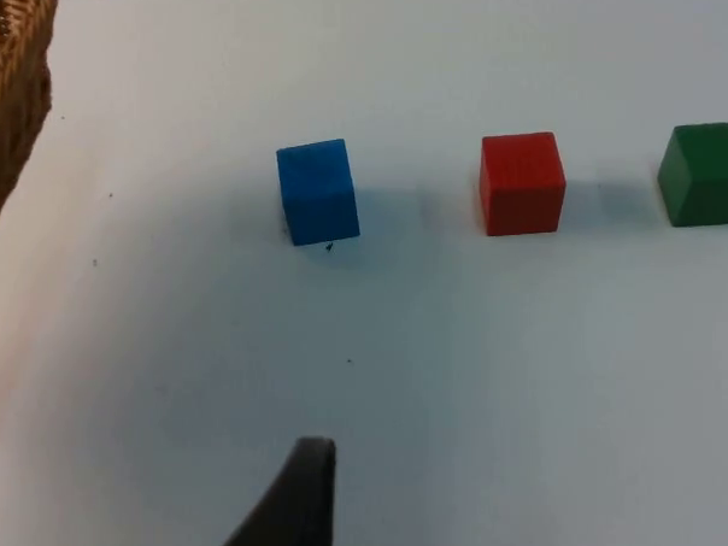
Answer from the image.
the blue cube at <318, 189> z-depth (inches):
19
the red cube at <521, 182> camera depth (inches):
19
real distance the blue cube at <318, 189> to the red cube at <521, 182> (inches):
5
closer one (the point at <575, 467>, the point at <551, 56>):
point at <575, 467>
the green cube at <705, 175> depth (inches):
18
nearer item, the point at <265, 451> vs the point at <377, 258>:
point at <265, 451>
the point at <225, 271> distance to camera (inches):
20
